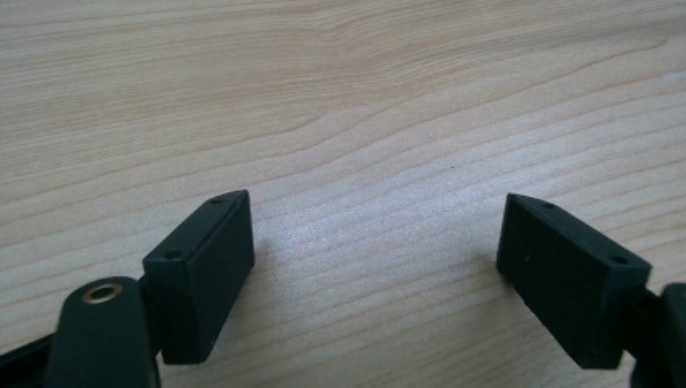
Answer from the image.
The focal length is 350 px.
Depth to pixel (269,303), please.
About 99 mm.
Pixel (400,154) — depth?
About 124 mm.
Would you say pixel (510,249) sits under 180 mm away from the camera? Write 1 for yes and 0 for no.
1
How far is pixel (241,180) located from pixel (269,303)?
About 42 mm.
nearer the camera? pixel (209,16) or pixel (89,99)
Pixel (89,99).
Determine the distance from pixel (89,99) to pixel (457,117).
About 141 mm.
